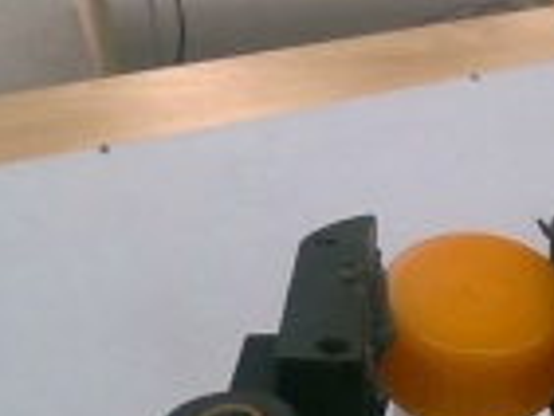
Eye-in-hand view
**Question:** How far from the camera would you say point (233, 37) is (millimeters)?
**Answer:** Maybe 2037 millimeters.

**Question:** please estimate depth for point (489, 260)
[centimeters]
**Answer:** 10.5 centimeters, roughly.

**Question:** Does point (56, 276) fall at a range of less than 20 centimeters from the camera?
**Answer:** no

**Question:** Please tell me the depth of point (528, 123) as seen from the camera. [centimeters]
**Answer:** It's about 42.8 centimeters away.

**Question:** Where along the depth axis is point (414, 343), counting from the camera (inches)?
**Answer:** Roughly 3.7 inches from the viewpoint.

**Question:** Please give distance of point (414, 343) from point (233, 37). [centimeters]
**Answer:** Close to 198.8 centimeters.

